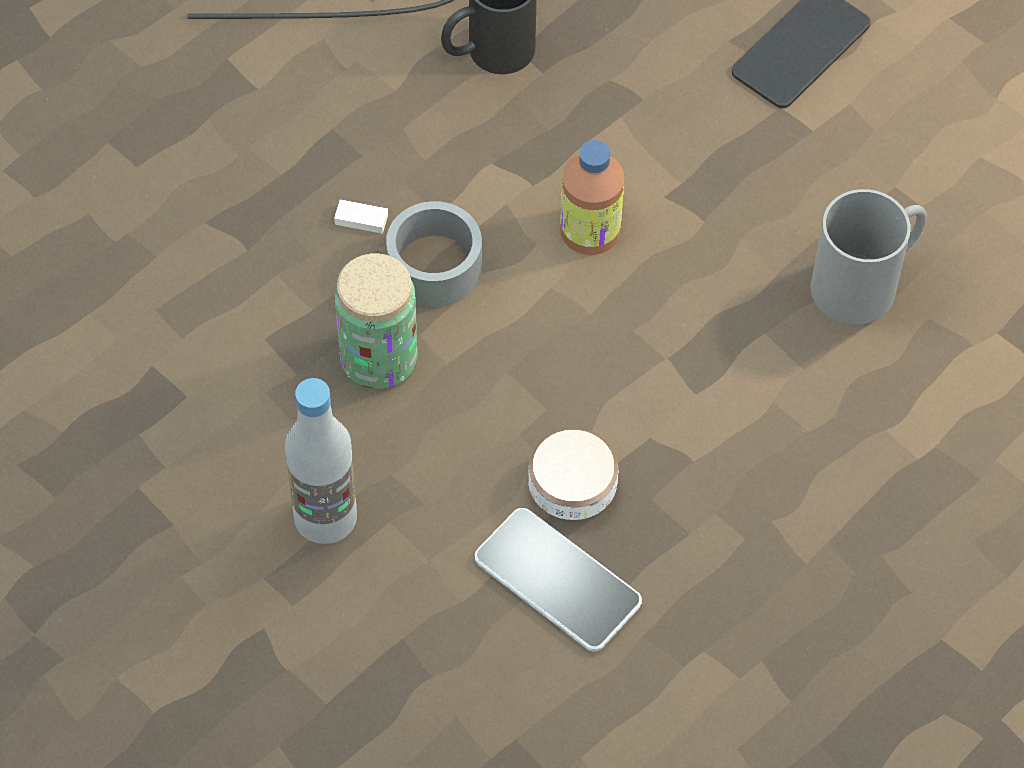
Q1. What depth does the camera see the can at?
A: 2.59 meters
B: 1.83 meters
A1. A

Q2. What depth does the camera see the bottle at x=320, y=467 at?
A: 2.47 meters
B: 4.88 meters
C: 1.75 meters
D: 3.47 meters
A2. A

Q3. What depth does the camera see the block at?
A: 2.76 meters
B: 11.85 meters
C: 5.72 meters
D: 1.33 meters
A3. A

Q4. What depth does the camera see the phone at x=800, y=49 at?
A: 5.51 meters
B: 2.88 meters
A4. B

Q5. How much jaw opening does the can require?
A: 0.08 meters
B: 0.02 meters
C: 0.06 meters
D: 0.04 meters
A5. A

